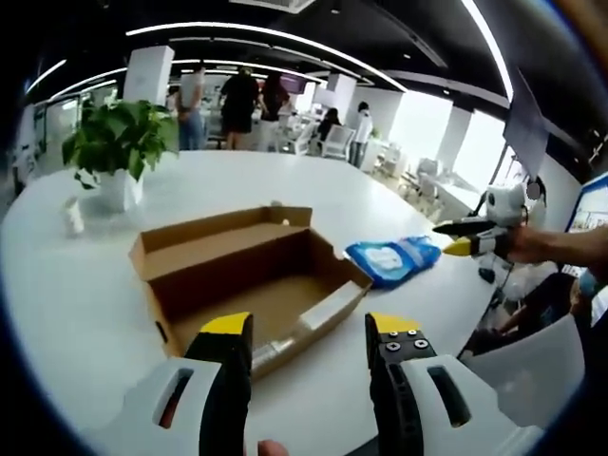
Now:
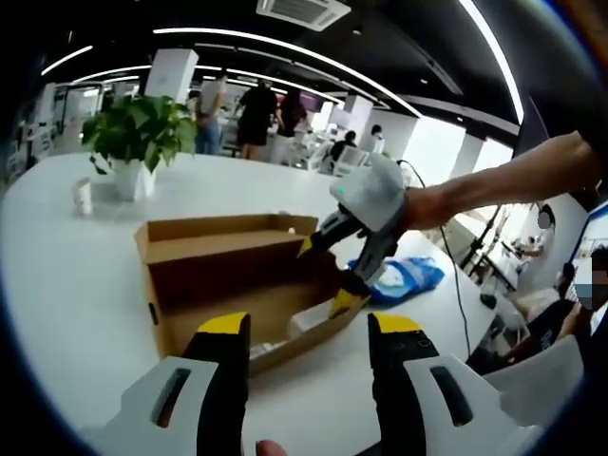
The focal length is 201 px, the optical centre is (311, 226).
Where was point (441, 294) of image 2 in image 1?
[440, 271]
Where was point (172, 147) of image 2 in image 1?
[155, 150]
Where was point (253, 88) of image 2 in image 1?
[233, 76]
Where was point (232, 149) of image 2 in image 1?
[217, 140]
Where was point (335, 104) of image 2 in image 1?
[318, 83]
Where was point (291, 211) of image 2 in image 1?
[283, 201]
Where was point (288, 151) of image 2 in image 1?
[274, 135]
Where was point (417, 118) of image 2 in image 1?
[402, 92]
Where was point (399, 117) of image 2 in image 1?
[384, 92]
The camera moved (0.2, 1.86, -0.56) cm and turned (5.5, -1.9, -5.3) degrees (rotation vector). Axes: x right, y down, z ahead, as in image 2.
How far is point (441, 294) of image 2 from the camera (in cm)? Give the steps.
In image 1: (440, 271)
Lens distortion: too large to triangulate
Estimated depth ≈ 47.7 cm
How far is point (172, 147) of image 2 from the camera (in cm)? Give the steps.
In image 1: (155, 150)
Lens distortion: too large to triangulate
Estimated depth ≈ 40.3 cm
